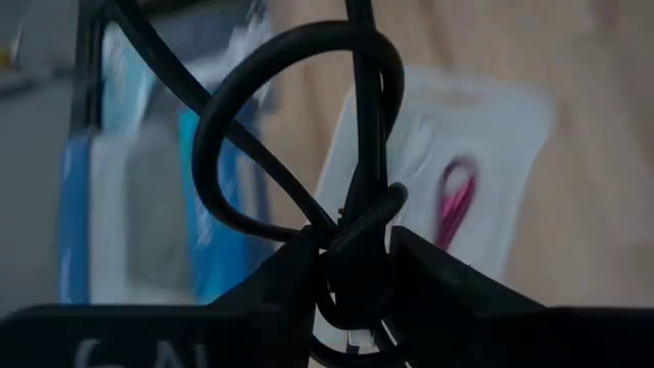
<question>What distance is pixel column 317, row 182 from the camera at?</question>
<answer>The camera is 32.0 centimetres from pixel column 317, row 182.</answer>
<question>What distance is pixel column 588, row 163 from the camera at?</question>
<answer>The camera is 27.2 centimetres from pixel column 588, row 163.</answer>
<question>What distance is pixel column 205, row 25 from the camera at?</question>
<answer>The camera is 38.7 centimetres from pixel column 205, row 25.</answer>
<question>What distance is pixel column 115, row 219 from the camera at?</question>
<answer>The camera is 28.7 centimetres from pixel column 115, row 219.</answer>
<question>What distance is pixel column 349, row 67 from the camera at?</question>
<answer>The camera is 34.0 centimetres from pixel column 349, row 67.</answer>
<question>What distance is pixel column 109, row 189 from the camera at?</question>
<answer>The camera is 29.5 centimetres from pixel column 109, row 189.</answer>
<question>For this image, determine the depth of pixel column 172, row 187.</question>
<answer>28.2 centimetres.</answer>
